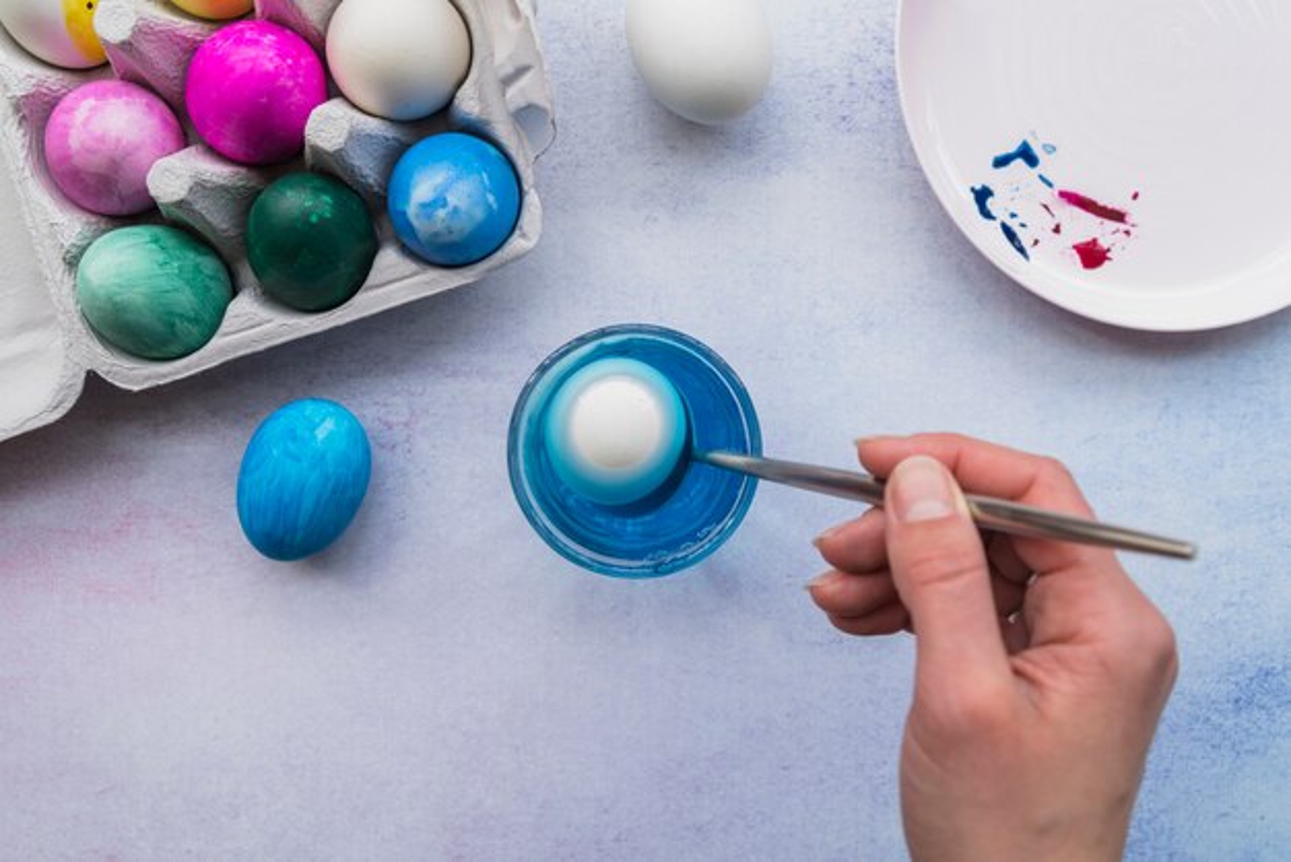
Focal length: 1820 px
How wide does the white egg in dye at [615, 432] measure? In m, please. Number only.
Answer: 0.045
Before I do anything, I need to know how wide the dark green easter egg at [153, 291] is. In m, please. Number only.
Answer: 0.044
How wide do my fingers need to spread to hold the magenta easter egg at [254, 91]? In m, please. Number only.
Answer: 0.045
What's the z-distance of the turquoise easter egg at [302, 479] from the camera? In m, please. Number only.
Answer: 0.610
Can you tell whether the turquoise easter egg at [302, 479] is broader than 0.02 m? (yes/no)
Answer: yes
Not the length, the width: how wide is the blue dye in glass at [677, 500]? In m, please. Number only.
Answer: 0.086
